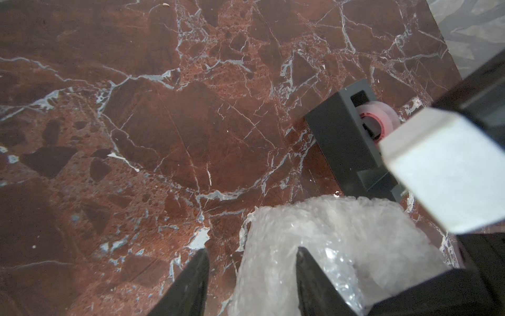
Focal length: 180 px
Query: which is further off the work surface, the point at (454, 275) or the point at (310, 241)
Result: The point at (454, 275) is higher.
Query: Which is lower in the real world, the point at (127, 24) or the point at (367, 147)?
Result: It's the point at (127, 24).
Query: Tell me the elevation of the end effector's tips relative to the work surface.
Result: The tips are 7.7 cm up.
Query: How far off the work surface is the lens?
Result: The camera is at 17.6 cm.
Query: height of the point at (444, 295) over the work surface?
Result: It's 11.9 cm up.
